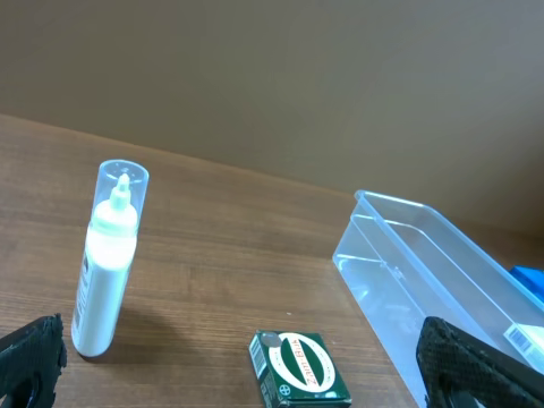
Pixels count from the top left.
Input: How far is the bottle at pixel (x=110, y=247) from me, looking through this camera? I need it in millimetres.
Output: It's roughly 219 millimetres from the lens.
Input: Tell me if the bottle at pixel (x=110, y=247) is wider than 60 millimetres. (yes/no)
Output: no
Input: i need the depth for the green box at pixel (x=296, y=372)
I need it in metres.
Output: Somewhere near 0.277 metres.
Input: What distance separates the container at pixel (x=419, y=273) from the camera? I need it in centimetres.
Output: It's about 34.4 centimetres away.
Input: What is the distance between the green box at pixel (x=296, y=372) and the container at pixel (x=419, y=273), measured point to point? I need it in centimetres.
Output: roughly 15.6 centimetres
